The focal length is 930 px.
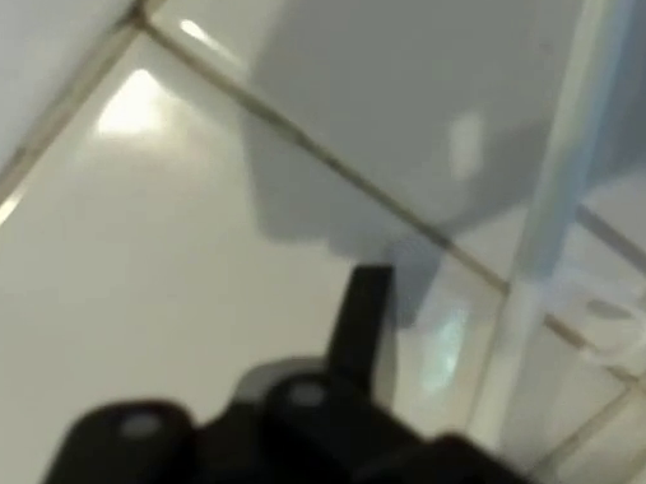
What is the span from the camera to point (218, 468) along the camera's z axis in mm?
115

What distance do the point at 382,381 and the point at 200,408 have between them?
0.185 feet

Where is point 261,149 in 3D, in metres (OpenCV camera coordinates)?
(-0.010, -0.015, 0.156)

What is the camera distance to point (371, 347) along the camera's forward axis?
0.130m

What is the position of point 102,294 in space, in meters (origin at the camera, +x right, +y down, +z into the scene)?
(-0.037, 0.009, 0.171)

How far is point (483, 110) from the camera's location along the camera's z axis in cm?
15.0

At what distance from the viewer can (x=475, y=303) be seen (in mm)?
170

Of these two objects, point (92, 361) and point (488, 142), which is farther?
point (92, 361)

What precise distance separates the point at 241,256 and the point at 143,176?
2.1cm

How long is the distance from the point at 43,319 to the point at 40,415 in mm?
22

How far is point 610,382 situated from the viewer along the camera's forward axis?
7.03 inches

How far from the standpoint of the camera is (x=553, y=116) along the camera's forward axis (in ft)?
0.493

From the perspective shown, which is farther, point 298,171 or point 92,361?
point 92,361

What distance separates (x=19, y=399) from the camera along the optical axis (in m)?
0.183

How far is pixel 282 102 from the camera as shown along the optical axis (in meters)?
0.151

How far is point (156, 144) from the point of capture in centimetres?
15.6

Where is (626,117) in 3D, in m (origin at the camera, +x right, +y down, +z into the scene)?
(0.051, -0.021, 0.150)

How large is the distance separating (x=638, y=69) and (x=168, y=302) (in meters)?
0.091

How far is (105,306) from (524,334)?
7.5cm

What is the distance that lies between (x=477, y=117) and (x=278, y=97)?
1.27 inches
